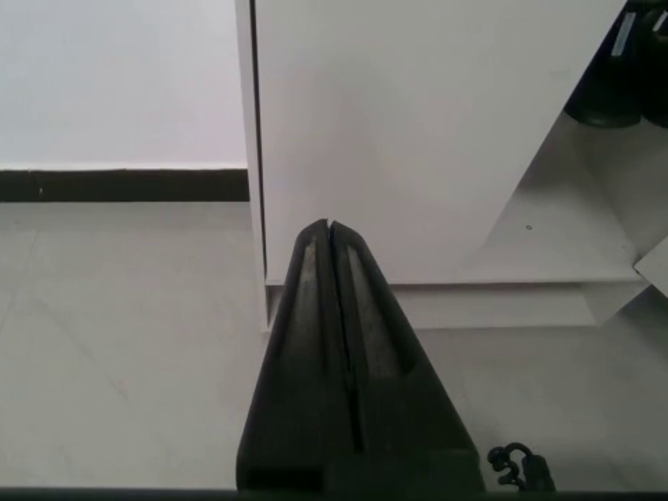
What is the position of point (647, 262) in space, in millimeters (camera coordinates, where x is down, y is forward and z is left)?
(13, 492, -319)

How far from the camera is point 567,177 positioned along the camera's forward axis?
0.581m

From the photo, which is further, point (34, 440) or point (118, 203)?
point (118, 203)

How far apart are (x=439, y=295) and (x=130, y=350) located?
390 mm

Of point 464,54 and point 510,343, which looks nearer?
point 464,54

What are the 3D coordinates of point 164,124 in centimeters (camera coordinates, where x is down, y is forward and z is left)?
(-16.1, 56.2, 21.8)

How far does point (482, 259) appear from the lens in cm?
50.4

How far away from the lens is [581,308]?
0.609 m

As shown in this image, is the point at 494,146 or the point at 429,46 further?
the point at 494,146

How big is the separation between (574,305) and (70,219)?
697mm

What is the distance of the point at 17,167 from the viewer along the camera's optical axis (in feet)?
1.906

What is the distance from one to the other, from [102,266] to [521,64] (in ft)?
1.750

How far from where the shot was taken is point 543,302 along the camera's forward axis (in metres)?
0.610

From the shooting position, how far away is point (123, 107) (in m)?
0.538

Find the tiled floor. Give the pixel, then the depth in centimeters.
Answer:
(57, 348), 51.0 centimeters

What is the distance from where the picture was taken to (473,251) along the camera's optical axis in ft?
1.488

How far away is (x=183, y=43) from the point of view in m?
0.488

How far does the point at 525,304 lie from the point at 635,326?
153mm
